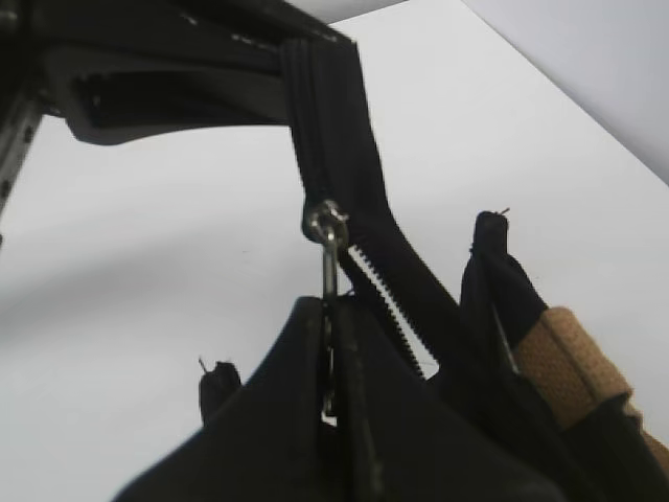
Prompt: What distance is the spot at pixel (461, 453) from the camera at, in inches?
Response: 2.5 in.

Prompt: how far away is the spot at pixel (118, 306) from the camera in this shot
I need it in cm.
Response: 37.9 cm.

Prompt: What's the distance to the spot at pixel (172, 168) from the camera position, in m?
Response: 0.459 m.

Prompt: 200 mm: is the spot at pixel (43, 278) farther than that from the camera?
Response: Yes.

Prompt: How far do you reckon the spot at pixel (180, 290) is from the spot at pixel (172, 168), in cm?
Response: 13.0 cm.

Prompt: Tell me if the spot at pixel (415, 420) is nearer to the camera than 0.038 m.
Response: No.

